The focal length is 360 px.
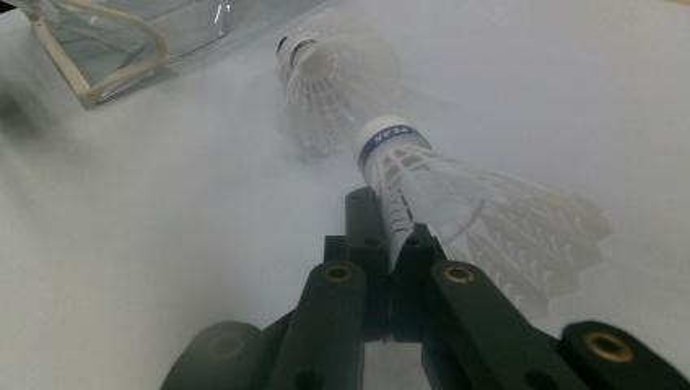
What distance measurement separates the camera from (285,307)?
141 millimetres

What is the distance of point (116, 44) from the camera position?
0.30 m

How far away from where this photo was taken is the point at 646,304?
128mm

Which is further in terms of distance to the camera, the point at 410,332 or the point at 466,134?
the point at 466,134

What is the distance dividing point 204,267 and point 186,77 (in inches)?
6.63

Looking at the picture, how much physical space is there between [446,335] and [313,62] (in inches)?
7.23

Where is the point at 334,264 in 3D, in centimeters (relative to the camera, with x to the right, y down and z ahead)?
(-0.2, 1.5, 7.4)

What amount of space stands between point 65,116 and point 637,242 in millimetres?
341

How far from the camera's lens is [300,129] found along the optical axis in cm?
20.5

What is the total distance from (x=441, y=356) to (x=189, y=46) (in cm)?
30.4

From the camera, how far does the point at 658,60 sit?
212mm

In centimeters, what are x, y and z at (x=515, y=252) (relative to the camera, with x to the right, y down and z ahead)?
(5.2, 1.8, 10.8)

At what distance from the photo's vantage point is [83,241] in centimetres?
17.6

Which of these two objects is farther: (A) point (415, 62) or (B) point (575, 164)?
(A) point (415, 62)

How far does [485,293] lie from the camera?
6.4 centimetres

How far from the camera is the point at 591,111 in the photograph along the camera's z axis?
0.632 ft

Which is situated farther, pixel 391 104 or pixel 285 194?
pixel 391 104

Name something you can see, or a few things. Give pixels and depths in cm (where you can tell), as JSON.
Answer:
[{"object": "desk", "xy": [165, 244], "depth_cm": 16.9}, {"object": "white shuttlecock", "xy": [456, 195]}]
